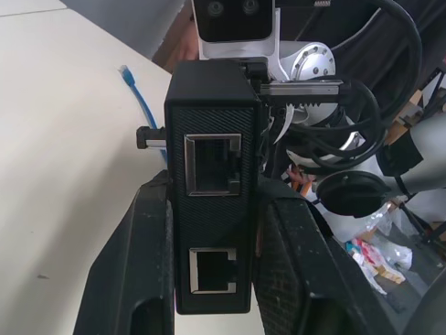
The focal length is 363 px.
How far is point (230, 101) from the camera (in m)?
0.079
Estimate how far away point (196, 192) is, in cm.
8.4
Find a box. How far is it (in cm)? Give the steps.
Location: (211, 180)
Endpoints: (171, 186), (256, 186)
Apparent span = 256 - 171 = 85 px
True span ~ 2.0 cm
Depth = focal length * true span / apparent span = 363 * 2.0 / 85 = 8.5 cm
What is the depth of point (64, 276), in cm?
21.6
